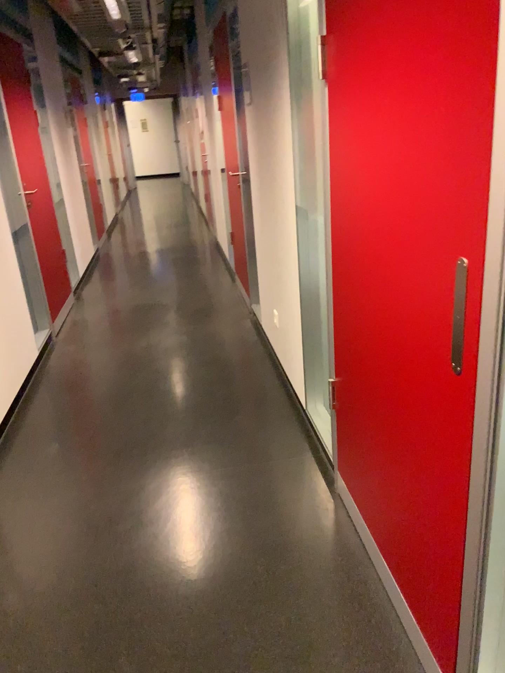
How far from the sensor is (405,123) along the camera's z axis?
1.18 m

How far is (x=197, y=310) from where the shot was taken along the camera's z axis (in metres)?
4.61

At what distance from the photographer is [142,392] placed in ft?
10.7

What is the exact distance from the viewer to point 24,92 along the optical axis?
13.3 feet

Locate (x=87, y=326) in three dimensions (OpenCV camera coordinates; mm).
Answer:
(-1316, -25, 4465)

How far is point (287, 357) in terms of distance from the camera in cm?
283

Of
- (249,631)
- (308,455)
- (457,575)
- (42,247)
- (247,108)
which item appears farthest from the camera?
(42,247)

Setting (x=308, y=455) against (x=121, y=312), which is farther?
(x=121, y=312)

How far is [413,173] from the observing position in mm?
1175

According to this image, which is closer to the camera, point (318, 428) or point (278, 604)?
point (278, 604)

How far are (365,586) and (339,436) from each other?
20.4 inches

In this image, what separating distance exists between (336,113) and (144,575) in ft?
5.28

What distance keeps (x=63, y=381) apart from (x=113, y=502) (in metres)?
1.40

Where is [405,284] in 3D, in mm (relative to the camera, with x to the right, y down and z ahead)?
(359, -105, 1302)

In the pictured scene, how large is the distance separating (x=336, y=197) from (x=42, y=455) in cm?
188

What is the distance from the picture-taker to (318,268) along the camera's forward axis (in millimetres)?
2260

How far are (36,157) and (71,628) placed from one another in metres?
3.45

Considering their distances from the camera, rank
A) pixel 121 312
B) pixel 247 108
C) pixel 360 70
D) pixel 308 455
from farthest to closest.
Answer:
1. pixel 121 312
2. pixel 247 108
3. pixel 308 455
4. pixel 360 70

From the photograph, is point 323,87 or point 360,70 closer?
point 360,70

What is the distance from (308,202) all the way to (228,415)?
1204mm

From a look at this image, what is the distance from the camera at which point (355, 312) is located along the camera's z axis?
171cm

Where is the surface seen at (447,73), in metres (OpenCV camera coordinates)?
(0.35, -0.45, 0.99)

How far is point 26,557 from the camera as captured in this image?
2023 mm
